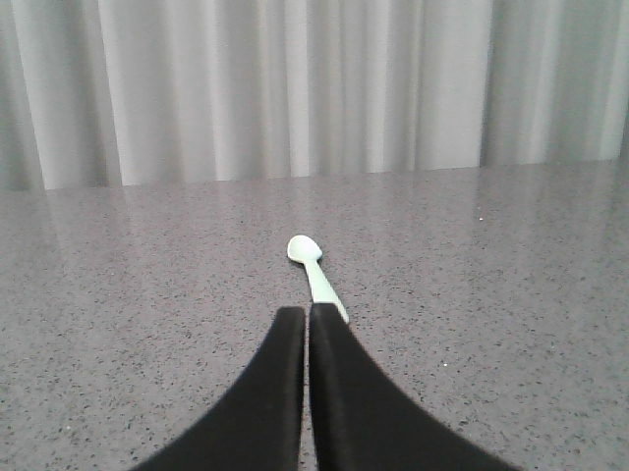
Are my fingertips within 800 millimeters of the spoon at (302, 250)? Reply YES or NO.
YES.

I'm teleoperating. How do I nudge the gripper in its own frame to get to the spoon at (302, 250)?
4 millimeters to the right, 131 millimeters down, 318 millimeters forward.

